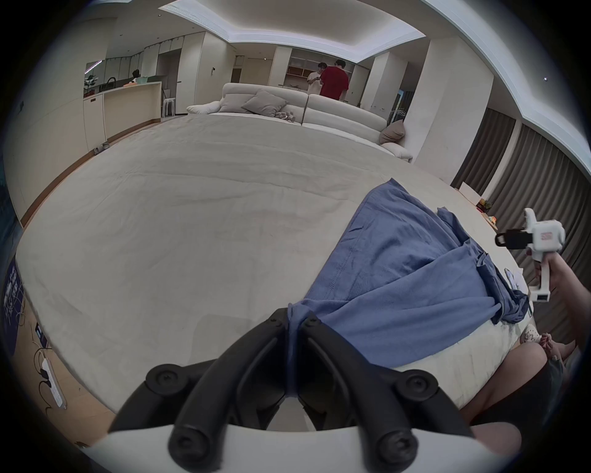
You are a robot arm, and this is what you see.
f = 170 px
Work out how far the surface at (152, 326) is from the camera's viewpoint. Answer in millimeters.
I'd say 95 millimetres.
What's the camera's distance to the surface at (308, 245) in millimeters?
It's about 194 millimetres away.
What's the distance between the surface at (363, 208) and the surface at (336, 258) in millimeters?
It comes to 130 millimetres.
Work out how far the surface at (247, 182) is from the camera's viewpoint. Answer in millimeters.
It's about 260 millimetres away.
